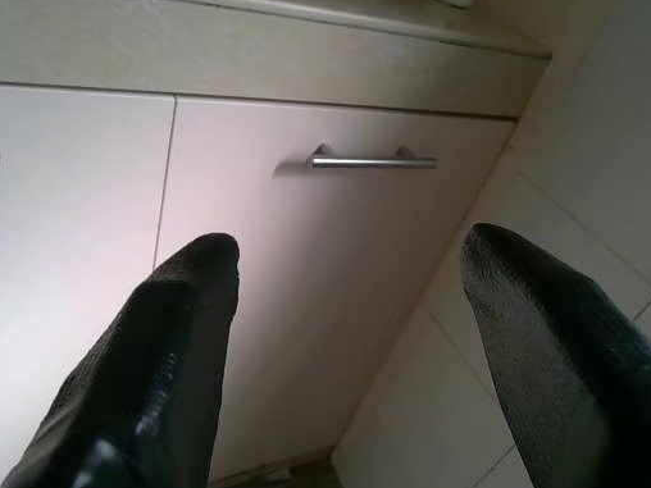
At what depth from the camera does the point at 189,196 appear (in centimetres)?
48.7

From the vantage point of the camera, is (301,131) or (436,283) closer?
(301,131)

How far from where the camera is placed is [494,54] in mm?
532

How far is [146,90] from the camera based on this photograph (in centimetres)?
39.7

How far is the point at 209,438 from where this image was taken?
3.06 inches

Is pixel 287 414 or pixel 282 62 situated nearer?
pixel 282 62

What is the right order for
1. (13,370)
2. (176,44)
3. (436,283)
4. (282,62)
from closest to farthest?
1. (176,44)
2. (282,62)
3. (13,370)
4. (436,283)

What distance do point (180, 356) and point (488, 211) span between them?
64.9 centimetres

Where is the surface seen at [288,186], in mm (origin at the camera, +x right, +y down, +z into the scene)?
(-38, -60, 532)

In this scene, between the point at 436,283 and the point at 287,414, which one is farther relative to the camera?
the point at 287,414

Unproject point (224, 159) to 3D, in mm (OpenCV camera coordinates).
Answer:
(-94, -78, 476)

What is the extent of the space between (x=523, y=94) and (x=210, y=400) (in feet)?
1.975

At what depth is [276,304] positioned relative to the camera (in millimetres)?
658

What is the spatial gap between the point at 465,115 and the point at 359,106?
14.5 cm

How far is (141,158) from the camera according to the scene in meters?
0.437

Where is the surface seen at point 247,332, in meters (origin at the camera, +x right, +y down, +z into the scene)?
(-0.101, 0.113, 0.676)

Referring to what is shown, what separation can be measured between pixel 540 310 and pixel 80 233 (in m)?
0.464

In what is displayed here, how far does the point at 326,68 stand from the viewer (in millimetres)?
455

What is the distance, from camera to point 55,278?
48.3cm

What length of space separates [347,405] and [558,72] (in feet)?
2.114

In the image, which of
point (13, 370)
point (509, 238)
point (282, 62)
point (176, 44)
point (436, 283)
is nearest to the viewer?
point (509, 238)

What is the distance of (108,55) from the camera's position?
14.42 inches

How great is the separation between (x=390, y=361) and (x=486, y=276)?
801mm
